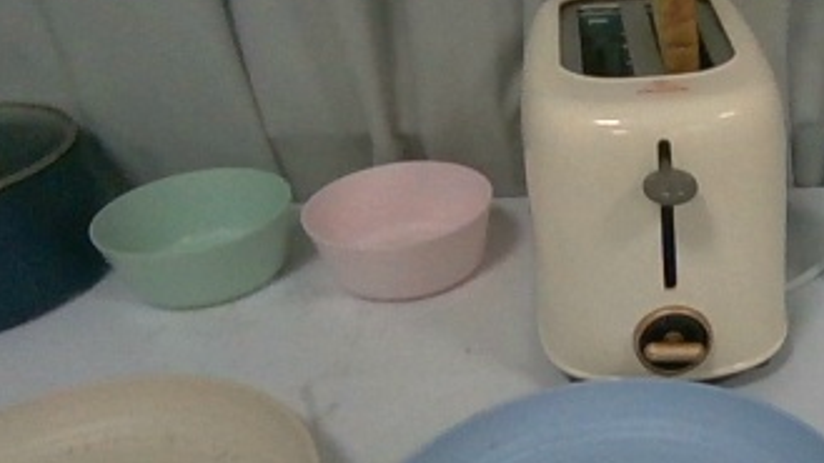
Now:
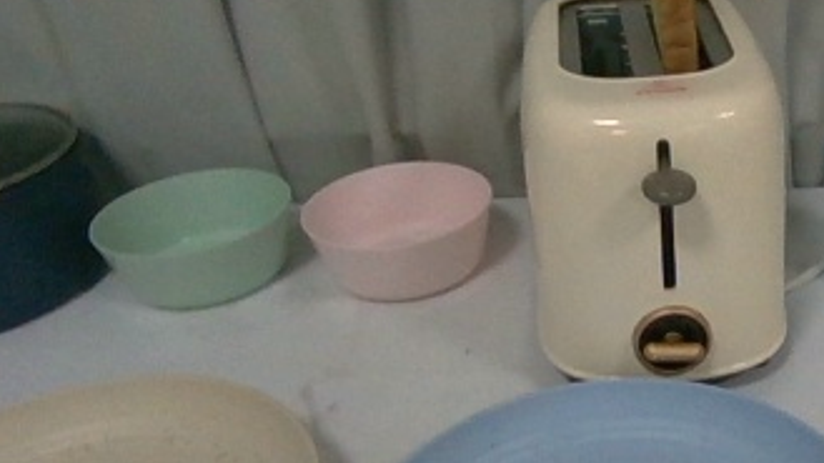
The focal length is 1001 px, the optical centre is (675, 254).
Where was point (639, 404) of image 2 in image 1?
[640, 404]
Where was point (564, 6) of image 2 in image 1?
[565, 5]
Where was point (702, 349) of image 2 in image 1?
[703, 348]
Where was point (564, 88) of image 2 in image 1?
[565, 88]
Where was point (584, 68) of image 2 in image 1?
[585, 68]
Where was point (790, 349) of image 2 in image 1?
[791, 349]
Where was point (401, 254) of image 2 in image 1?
[402, 253]
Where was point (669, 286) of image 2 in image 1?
[670, 286]
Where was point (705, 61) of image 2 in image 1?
[705, 60]
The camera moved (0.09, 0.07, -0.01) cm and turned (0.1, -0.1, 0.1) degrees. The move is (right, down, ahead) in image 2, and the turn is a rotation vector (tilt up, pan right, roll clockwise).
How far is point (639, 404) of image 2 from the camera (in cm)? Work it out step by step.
Match in image 1: (640, 404)
Lens distortion: small
Corrected for the turn = (640, 404) rotated by (-0.1, 0.1, -0.1) degrees = (642, 406)
Disparity in x = 642 - 639 = 3 px, too small to triangulate
Depth by eye ≈ 50.0 cm
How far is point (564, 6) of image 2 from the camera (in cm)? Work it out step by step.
Match in image 1: (565, 5)
Lens distortion: small
Corrected for the turn = (565, 5) rotated by (-0.1, 0.1, -0.1) degrees = (566, 7)
Disparity in x = 566 - 564 = 2 px, too small to triangulate
Depth by eye ≈ 60.9 cm
